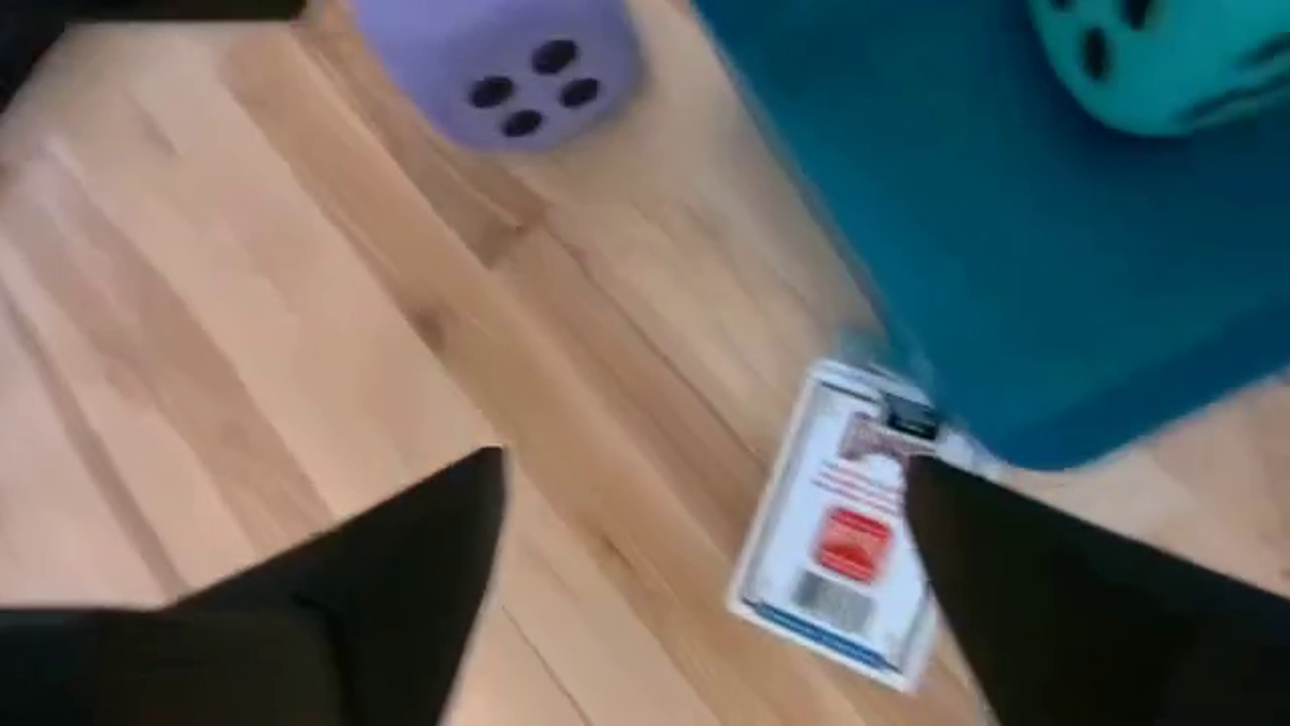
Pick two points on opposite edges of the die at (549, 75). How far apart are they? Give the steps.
True size ≈ 9.0 cm
Endpoints: (392, 75), (639, 75)
Size in the image = 639 - 392 = 247 px
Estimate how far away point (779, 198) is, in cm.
25.1
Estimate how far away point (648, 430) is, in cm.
26.1
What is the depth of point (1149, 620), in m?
0.061
